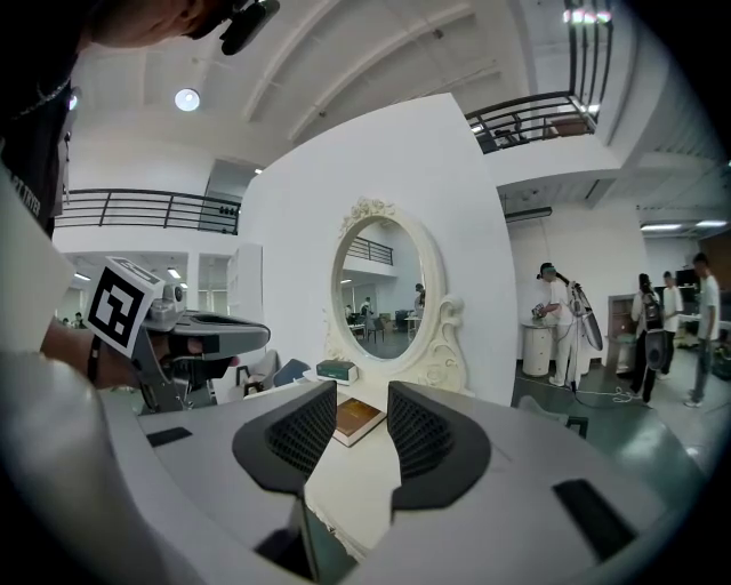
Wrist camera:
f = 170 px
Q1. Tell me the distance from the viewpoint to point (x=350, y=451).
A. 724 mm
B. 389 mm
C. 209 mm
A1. B.

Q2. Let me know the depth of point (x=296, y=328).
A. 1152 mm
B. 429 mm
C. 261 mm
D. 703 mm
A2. A.

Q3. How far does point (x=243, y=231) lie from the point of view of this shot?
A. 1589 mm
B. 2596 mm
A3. B.

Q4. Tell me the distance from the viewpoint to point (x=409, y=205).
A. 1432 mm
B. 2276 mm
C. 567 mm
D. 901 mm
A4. C.

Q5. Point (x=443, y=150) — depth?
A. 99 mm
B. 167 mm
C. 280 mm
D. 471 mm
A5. D.

